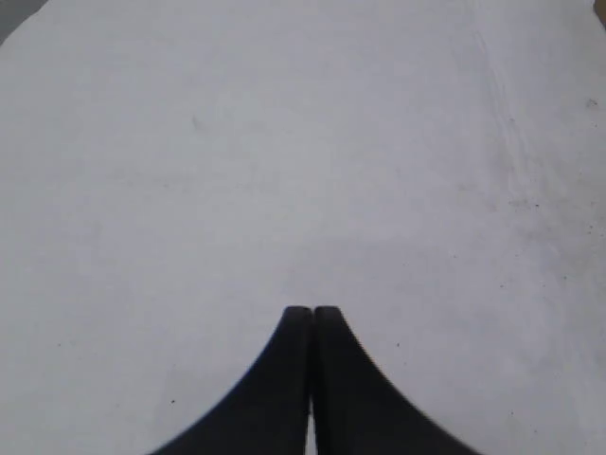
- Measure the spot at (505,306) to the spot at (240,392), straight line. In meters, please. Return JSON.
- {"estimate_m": 0.185}
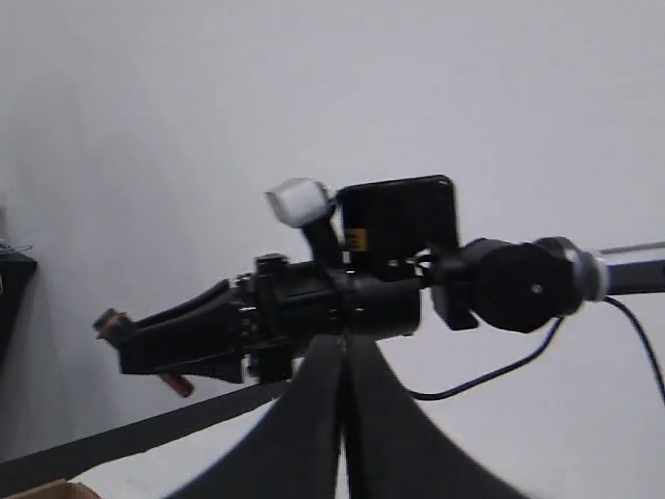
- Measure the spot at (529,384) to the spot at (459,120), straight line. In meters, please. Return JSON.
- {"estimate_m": 0.416}
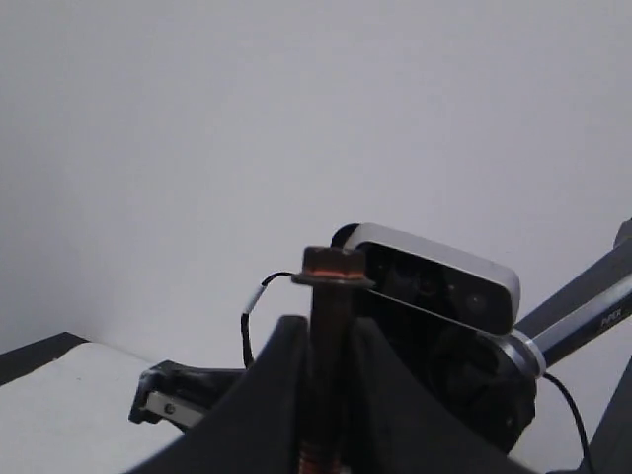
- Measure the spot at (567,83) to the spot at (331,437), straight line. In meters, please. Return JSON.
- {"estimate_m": 0.584}
